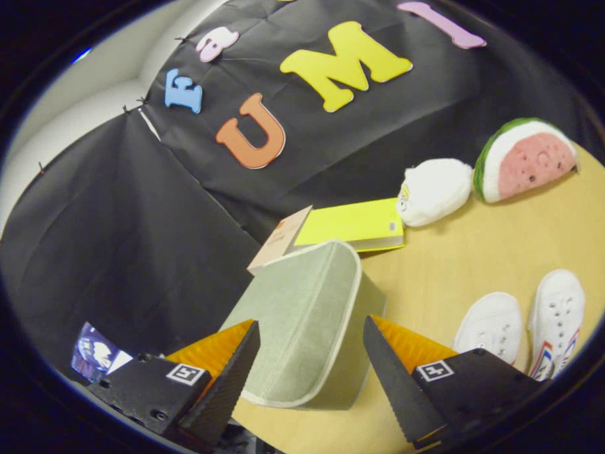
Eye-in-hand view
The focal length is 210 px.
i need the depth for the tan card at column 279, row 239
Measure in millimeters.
607
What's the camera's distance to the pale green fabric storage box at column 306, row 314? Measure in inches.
8.2
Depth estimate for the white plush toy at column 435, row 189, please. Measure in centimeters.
34.2
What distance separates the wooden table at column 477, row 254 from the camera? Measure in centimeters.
25.3
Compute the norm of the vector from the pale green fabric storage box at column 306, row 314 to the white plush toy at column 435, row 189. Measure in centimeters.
33.9
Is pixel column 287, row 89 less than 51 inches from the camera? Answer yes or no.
yes
